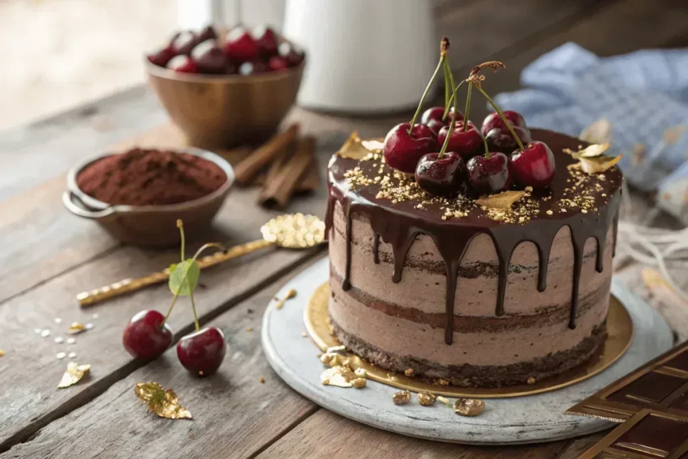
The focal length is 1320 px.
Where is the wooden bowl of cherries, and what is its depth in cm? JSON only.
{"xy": [226, 82], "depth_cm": 93.3}
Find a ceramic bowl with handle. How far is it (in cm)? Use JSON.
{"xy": [150, 214], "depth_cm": 81.4}
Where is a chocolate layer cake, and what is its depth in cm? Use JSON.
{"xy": [470, 271], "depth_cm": 65.9}
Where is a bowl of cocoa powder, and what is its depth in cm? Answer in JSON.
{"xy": [149, 192], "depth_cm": 82.0}
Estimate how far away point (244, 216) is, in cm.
90.1
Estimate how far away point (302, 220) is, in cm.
88.6
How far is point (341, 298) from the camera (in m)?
0.713
